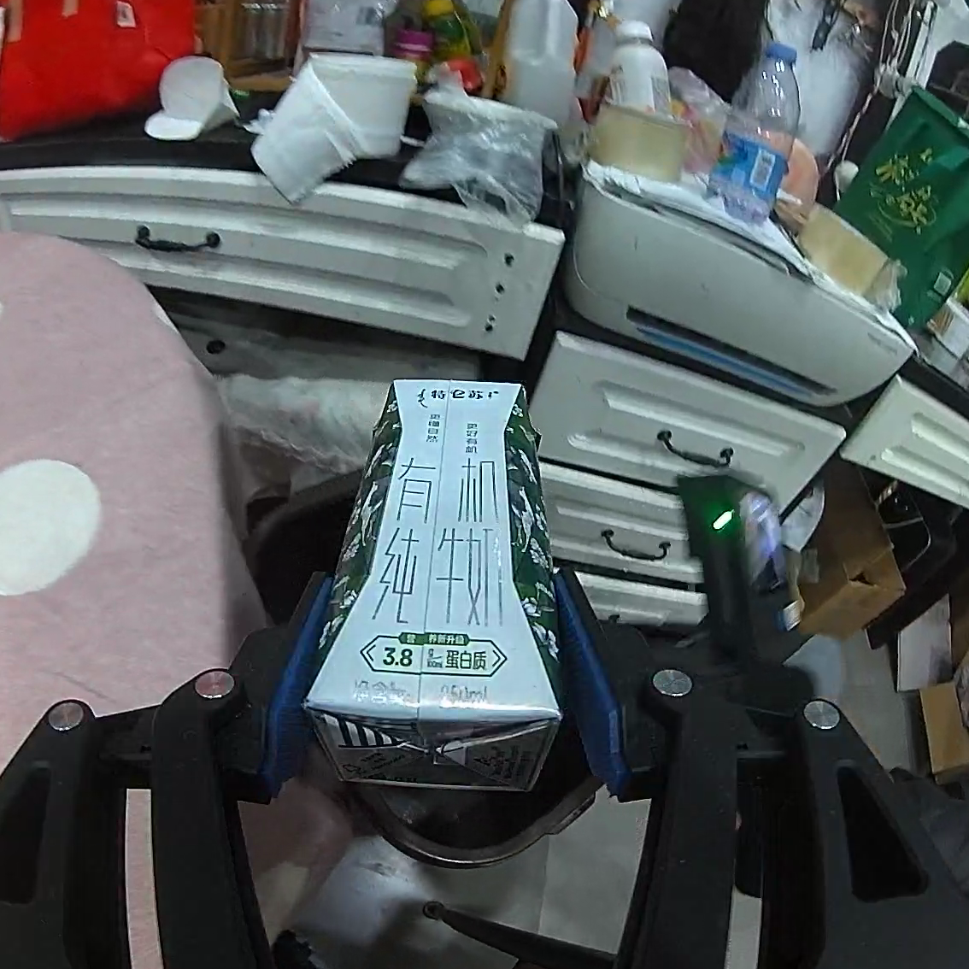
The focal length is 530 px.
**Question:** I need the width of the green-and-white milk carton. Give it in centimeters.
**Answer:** approximately 4.6 cm

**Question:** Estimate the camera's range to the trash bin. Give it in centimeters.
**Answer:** approximately 40.8 cm

